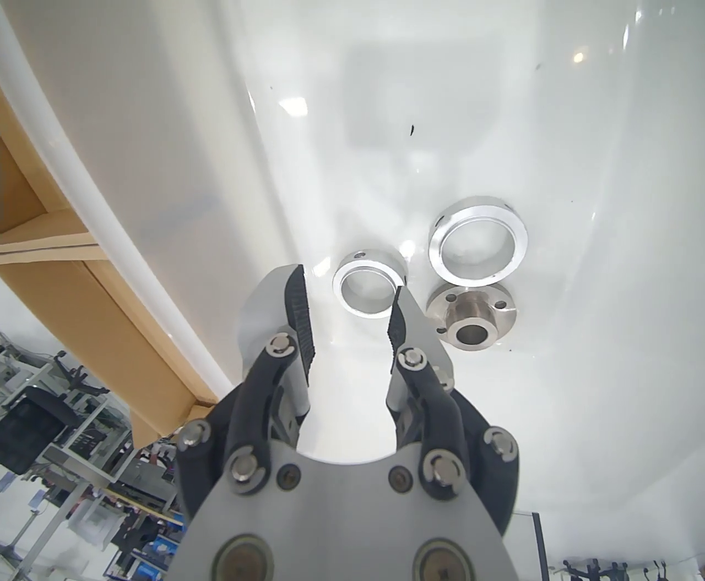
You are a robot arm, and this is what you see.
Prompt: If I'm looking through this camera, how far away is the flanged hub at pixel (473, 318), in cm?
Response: 15.7 cm.

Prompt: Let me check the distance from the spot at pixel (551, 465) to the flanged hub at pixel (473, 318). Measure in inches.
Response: 11.8 in.

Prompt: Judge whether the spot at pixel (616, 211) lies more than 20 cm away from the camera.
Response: Nope.

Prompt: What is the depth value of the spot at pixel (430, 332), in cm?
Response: 10.2 cm.

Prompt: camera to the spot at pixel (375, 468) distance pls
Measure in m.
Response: 0.060 m.

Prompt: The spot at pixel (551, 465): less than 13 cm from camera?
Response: Nope.

